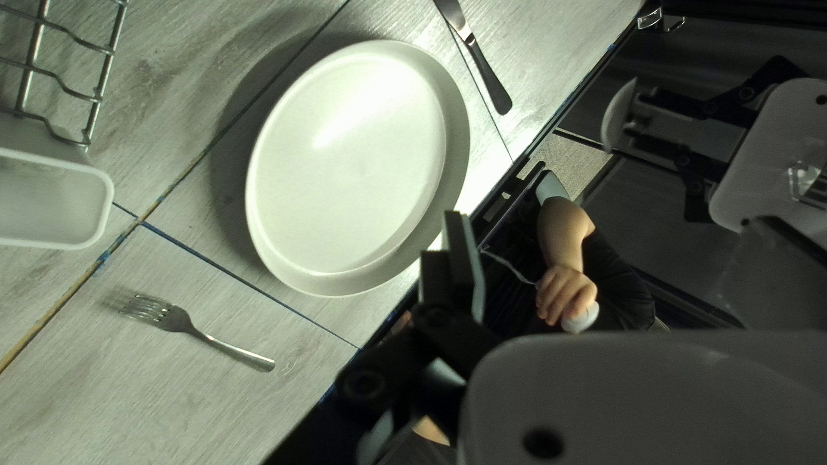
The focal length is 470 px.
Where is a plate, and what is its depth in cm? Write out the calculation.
Pixel: (360, 159)
Edges: (289, 286), (424, 51)
Size in pixels = √((424 − 289)² + (286 − 51)²) = 271 px
Physical size ≈ 25.1 cm
Depth = focal length × physical size / size in pixels = 470 × 25.1 / 271 = 43.5 cm
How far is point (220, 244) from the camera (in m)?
0.397
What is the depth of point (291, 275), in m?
0.441
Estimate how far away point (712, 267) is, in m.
2.034
